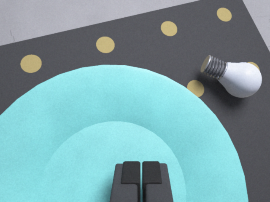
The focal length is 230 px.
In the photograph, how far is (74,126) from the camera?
0.146m

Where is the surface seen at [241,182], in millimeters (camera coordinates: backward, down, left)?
(-141, 51, -67)

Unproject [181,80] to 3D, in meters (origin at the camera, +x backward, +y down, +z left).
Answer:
(-0.172, -0.015, -0.035)

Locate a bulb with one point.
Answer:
[234,76]

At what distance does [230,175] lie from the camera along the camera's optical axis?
5.63 inches

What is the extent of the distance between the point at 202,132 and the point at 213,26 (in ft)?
0.310

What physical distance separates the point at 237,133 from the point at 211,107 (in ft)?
0.087

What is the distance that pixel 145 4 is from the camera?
18.8 centimetres

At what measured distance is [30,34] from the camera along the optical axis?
0.166m

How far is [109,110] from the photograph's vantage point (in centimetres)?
15.0

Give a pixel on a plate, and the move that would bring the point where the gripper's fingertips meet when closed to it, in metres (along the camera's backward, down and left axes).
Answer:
[100,133], offset (-0.015, -0.020, 0.026)

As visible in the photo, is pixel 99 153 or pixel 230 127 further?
pixel 230 127

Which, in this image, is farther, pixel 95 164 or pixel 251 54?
pixel 251 54

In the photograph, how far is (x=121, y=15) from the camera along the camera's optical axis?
182 millimetres

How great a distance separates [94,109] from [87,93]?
1.1cm

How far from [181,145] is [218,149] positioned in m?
0.024

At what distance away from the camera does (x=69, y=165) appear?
0.141 m

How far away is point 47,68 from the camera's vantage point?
0.522ft

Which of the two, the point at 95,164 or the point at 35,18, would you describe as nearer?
the point at 95,164
